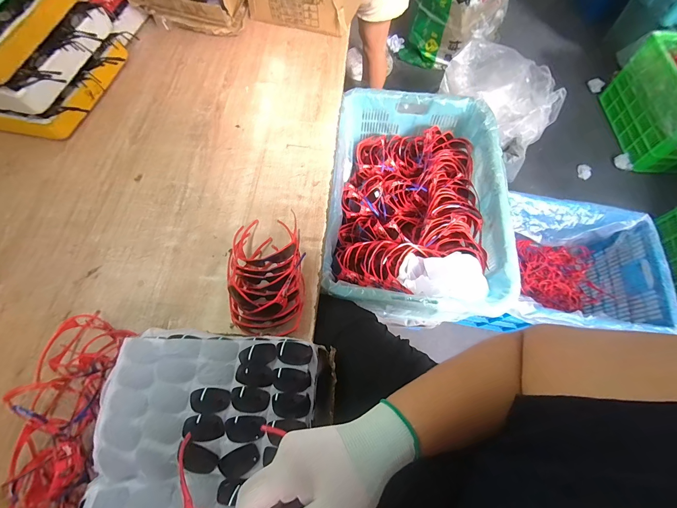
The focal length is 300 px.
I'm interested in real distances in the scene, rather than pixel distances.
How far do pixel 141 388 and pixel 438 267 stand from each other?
650 millimetres

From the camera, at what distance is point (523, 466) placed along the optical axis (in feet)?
0.887

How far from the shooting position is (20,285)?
0.620 m

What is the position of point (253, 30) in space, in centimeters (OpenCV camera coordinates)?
(-28.5, -75.3, 100.0)

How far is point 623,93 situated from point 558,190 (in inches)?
29.71

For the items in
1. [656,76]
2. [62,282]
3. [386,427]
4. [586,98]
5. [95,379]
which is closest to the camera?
[386,427]

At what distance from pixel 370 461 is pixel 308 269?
423 mm

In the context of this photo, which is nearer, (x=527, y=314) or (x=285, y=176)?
(x=285, y=176)

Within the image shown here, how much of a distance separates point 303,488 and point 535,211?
1.335 meters

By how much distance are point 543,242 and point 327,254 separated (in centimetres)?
105.4

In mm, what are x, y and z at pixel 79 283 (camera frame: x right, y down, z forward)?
(-547, 62, 626)

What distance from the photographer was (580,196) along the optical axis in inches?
70.69

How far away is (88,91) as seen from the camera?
81.3 cm

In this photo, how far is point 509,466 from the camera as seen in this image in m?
0.278

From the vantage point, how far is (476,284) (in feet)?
2.374

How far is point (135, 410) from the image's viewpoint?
41.7cm

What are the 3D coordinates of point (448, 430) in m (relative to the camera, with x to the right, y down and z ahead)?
(0.101, 0.162, 0.273)

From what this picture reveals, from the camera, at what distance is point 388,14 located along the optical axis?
4.153 feet

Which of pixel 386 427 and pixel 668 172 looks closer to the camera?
pixel 386 427

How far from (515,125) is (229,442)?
1568 millimetres

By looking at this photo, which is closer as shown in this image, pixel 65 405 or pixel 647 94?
pixel 65 405

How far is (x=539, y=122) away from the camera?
1297mm

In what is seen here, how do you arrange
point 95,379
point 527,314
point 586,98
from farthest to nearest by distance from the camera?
1. point 586,98
2. point 527,314
3. point 95,379
